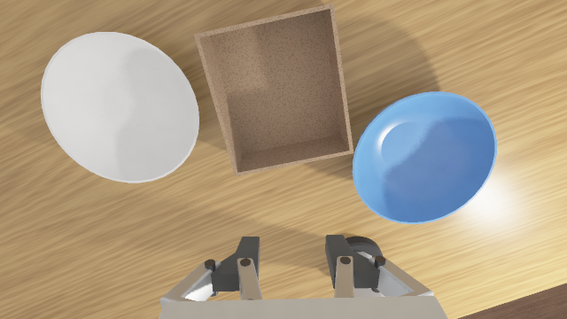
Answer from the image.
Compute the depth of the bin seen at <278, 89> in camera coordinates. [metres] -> 0.452 metres
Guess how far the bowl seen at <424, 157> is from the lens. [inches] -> 19.4 inches
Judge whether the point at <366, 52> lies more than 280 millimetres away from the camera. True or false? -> True
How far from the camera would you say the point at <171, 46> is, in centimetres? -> 43.0 centimetres
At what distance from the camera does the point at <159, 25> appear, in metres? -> 0.420 metres
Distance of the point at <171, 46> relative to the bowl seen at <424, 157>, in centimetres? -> 38.4 centimetres
